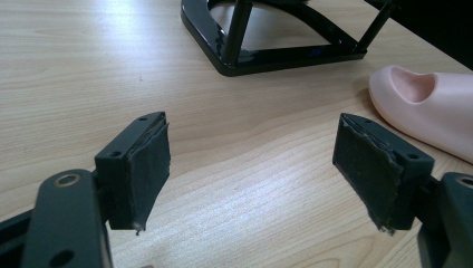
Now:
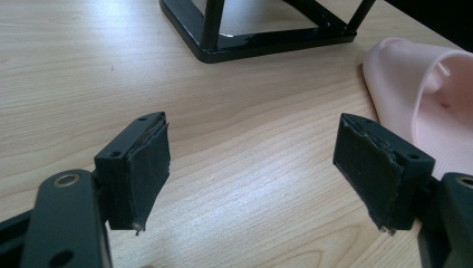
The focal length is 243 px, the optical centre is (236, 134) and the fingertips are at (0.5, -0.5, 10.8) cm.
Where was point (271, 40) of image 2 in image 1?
[287, 56]
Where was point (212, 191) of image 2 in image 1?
[236, 198]
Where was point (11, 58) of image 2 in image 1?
[50, 67]
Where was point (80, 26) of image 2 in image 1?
[110, 37]
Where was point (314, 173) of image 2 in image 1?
[329, 185]
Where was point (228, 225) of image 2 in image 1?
[246, 231]
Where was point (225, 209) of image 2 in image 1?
[245, 216]
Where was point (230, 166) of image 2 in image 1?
[252, 176]
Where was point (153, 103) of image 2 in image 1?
[179, 113]
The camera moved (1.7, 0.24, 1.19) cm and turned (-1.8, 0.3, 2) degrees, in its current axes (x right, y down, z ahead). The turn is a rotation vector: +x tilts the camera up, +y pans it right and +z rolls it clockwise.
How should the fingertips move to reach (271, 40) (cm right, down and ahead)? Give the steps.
In image 1: (287, 56)
Lens distortion: small
Corrected for the turn = (287, 56) rotated by (1.8, -0.3, -2) degrees = (283, 46)
Disparity in x = 283 − 271 = 12 px
Pixels from centre = 283 − 236 = 47 px
Depth = (focal length × move right − pixels from centre × move ahead) / disparity = (243 × 1.7 − 47 × 1.19) / 12 = (413.1 − 55.93) / 12 = 357.17 / 12 = 29.8 cm
Right of the camera = (x − centre x) × depth / focal length = (271 − 236) × 29.8 / 243 = 4.3 cm
Down from the camera = (y − centre y) × depth / focal length = (40 − 134) × 29.8 / 243 = -11.5 cm
From the fingertips = (right, down, depth) − fingertips = (4.3, -11.5, 29.8) − (0.5, -0.5, 10.8) = (3.8, -11.0, 19.0) cm
If I closed now, would that point be between the fingertips? no
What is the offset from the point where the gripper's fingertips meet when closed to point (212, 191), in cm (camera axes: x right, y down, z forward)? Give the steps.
In image 1: (236, 198)
Lens distortion: small
Corrected for the turn = (236, 198) rotated by (1.8, -0.3, -2) degrees = (237, 190)
Disparity in x = 237 − 212 = 25 px
Pixels from centre = 237 − 236 = 1 px
Depth = (focal length × move right − pixels from centre × move ahead) / disparity = (243 × 1.7 − 1 × 1.19) / 25 = (413.1 − 1.19) / 25 = 411.91 / 25 = 16.5 cm
Right of the camera = (x − centre x) × depth / focal length = (212 − 236) × 16.5 / 243 = -1.6 cm
Down from the camera = (y − centre y) × depth / focal length = (191 − 134) × 16.5 / 243 = 3.9 cm
From the fingertips = (right, down, depth) − fingertips = (-1.6, 3.9, 16.5) − (0.5, -0.5, 10.8) = (-2.1, 4.4, 5.7) cm
If I closed now, would that point be between the fingertips? no
